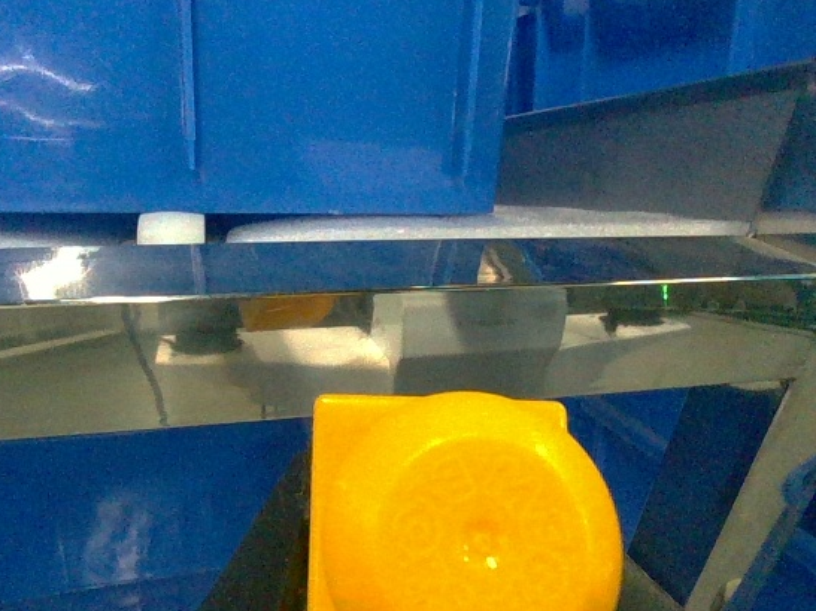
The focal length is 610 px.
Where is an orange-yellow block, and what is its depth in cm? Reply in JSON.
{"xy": [466, 558], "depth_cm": 6.1}
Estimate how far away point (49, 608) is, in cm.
56.5
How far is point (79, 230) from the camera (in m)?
0.22
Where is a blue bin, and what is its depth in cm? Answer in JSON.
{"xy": [26, 90], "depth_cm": 19.3}
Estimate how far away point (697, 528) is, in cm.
23.9
